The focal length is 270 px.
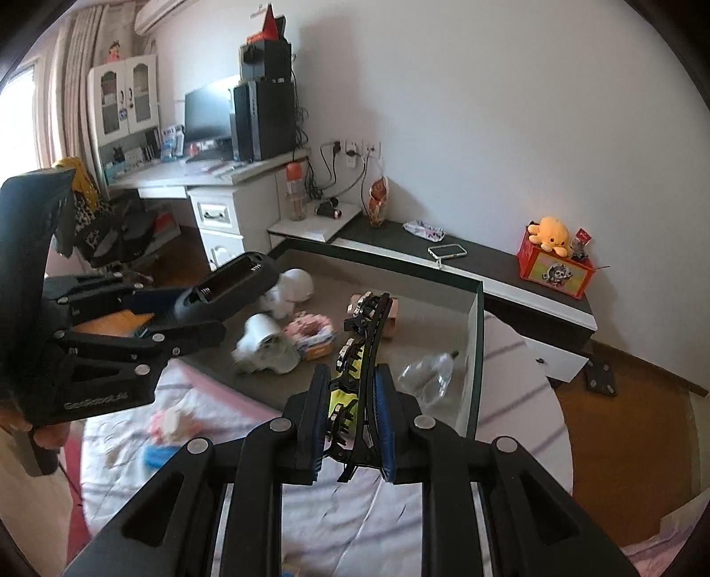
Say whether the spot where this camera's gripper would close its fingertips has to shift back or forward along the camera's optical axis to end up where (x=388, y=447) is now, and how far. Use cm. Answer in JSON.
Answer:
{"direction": "back", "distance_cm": 6.0}

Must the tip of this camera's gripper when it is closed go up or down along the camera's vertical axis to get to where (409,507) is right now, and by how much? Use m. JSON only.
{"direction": "down", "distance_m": 0.129}

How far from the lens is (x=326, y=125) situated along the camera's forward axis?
110.1 centimetres

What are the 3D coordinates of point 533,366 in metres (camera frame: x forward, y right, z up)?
(0.279, 0.228, -0.077)

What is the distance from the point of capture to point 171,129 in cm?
139.6

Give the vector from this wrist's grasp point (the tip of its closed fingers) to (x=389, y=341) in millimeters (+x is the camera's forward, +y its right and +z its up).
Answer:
(180, 45, -6)

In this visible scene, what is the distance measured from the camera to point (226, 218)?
3.207ft

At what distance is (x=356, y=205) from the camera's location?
1.30 m

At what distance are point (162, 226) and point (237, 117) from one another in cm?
147.3

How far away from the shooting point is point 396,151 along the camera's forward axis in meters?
1.07

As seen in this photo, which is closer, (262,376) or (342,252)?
(262,376)

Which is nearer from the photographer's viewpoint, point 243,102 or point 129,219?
point 243,102

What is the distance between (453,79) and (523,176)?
1.646 ft

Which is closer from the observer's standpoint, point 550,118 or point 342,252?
point 342,252

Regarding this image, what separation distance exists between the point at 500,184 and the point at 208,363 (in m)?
1.20

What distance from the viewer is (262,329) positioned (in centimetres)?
24.9

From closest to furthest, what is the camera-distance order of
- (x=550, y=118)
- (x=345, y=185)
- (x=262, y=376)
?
1. (x=262, y=376)
2. (x=550, y=118)
3. (x=345, y=185)

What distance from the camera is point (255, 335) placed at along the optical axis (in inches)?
9.74

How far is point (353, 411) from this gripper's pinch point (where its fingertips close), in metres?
0.03

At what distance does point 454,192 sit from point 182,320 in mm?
1198

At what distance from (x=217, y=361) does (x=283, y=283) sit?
0.12 metres

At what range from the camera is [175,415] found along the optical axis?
203 mm

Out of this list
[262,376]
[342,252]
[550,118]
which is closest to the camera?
[262,376]

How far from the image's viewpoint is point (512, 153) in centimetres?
85.4

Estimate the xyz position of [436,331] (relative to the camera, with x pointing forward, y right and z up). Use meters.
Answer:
(0.323, 0.107, -0.033)

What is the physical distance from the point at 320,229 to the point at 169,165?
1.19m

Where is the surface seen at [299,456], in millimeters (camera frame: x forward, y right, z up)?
(65, -13, -41)
